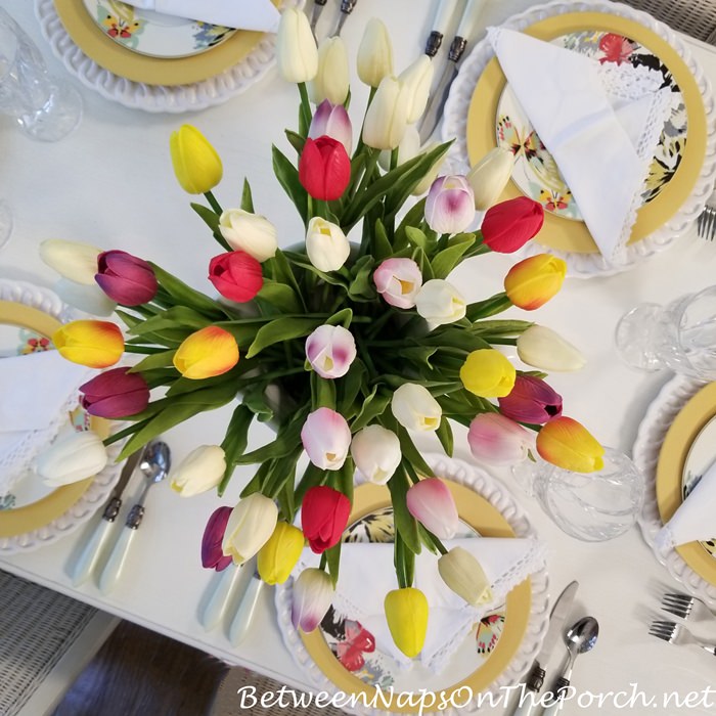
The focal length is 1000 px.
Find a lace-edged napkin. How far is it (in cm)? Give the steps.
Position in the image: (442, 600)
Endpoints: (333, 602), (542, 564)
Apparent size = √((542 − 333)² + (602 − 564)²) = 212 px
True size ≈ 23.5 cm
Depth = focal length × true size ÷ apparent size = 1000 × 23.5 ÷ 212 = 110.8 cm
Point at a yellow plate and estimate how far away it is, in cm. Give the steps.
Position in the image: (667, 194)
Endpoints: (491, 59), (691, 188)
Apparent size = √((691 − 491)² + (188 − 59)²) = 238 px
True size ≈ 26.2 cm
Depth = focal length × true size ÷ apparent size = 1000 × 26.2 ÷ 238 = 110.1 cm
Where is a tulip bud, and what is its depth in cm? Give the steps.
Position in the image: (296, 47)
Endpoints: (291, 7), (299, 82)
Apparent size = √((299 − 291)² + (82 − 7)²) = 75 px
True size ≈ 5.9 cm
Depth = focal length × true size ÷ apparent size = 1000 × 5.9 ÷ 75 = 78.7 cm
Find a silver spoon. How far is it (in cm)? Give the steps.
Position in the image: (134, 518)
Endpoints: (103, 593), (163, 444)
Apparent size = √((163 − 103)² + (593 − 444)²) = 161 px
True size ≈ 18.0 cm
Depth = focal length × true size ÷ apparent size = 1000 × 18.0 ÷ 161 = 111.8 cm
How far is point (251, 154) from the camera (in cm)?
113.8
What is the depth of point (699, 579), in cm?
110.9
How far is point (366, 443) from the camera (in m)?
0.77
